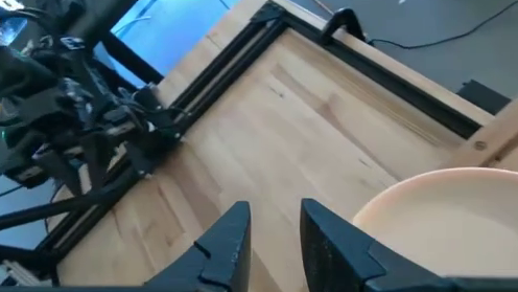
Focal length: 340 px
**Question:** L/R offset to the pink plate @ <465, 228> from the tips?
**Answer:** My estimate is 15.3 cm right.

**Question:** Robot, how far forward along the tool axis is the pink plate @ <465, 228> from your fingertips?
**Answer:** 11.6 cm more.

